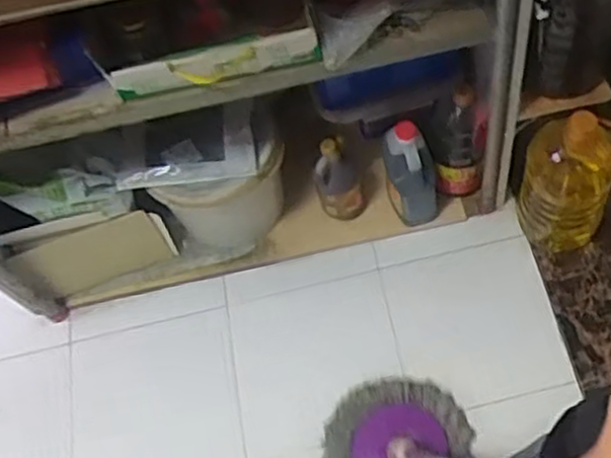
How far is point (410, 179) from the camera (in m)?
1.350
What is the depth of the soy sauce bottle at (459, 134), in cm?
141.2
